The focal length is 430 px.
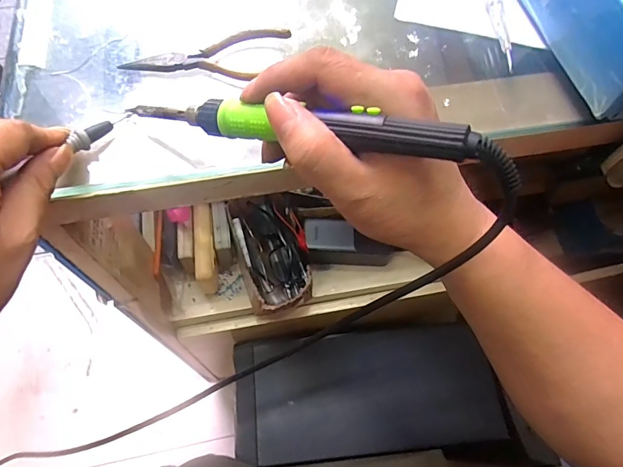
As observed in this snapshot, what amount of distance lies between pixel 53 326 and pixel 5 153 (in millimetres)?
1065

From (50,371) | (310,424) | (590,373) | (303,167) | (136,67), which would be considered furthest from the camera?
(50,371)

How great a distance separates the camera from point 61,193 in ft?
0.895

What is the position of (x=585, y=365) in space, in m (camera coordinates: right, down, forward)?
(0.166, 0.080, 0.258)

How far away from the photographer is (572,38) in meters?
0.317

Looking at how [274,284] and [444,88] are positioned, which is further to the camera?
[274,284]

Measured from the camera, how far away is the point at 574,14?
310 mm

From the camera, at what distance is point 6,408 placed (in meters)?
1.024

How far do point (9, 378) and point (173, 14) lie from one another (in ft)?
3.285

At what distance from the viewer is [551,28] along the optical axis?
0.335 meters

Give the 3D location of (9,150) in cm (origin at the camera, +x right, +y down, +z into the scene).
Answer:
(-15.3, -4.2, 21.6)

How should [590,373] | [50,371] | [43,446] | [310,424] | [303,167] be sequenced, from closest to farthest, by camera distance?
[303,167]
[590,373]
[310,424]
[43,446]
[50,371]

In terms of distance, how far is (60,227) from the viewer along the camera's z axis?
0.308 metres

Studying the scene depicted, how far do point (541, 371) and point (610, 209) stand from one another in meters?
0.453

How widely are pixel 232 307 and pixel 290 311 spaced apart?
0.297ft

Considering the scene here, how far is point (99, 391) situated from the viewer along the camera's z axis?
3.412ft

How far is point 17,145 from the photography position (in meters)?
0.222

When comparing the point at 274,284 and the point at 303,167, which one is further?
the point at 274,284

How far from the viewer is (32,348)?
108.7 centimetres

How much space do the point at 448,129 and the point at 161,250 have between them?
475 mm

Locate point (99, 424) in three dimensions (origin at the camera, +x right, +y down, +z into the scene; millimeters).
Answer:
(-498, 447, 1001)

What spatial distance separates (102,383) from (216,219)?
0.708 metres

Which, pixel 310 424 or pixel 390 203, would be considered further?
pixel 310 424
